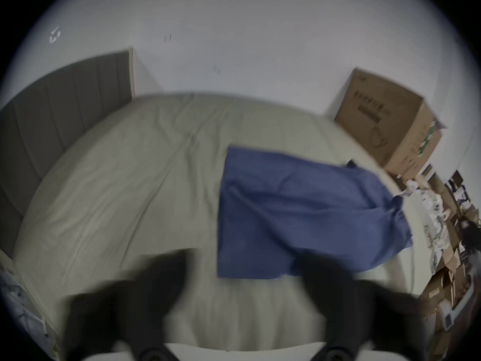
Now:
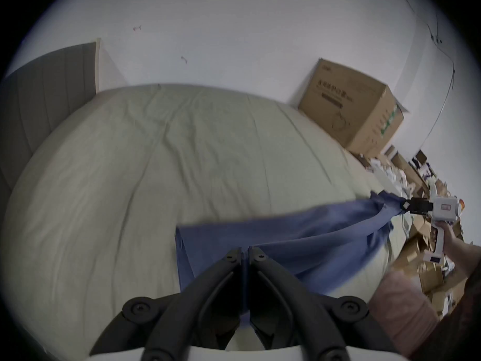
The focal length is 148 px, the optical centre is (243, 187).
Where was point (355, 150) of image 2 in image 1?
[393, 170]
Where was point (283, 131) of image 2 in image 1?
[316, 148]
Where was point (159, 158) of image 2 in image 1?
[178, 173]
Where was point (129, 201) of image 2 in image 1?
[142, 213]
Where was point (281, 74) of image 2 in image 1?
[316, 85]
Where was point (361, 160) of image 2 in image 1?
[397, 181]
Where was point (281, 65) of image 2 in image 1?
[316, 75]
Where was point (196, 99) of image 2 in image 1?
[226, 110]
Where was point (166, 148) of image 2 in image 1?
[186, 163]
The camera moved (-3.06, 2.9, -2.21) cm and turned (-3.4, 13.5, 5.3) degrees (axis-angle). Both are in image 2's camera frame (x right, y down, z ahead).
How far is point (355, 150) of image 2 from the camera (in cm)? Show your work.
Match in image 1: (393, 170)
Lens distortion: too large to triangulate
Estimated depth: about 75.9 cm
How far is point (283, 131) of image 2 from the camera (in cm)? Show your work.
Match in image 1: (316, 148)
Lens distortion: too large to triangulate
Estimated depth: about 54.5 cm
